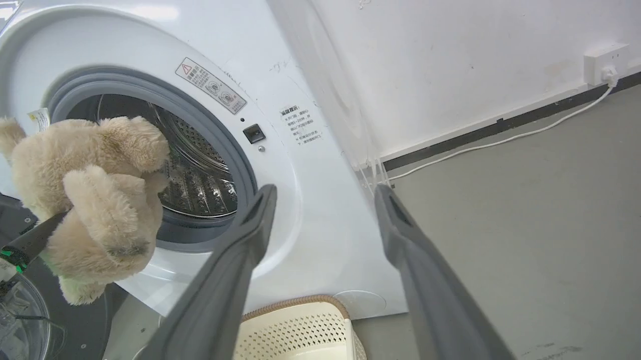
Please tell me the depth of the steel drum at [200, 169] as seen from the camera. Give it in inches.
18.2 inches or so.

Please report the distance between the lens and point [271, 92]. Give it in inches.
It's roughly 10.3 inches from the lens.

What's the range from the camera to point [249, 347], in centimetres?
Estimated at 52.7 centimetres.

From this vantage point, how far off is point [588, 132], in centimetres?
62.8 centimetres, roughly.

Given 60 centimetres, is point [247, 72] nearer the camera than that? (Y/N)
Y

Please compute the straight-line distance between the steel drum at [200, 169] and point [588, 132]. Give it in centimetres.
Around 97.7 centimetres, point to point.

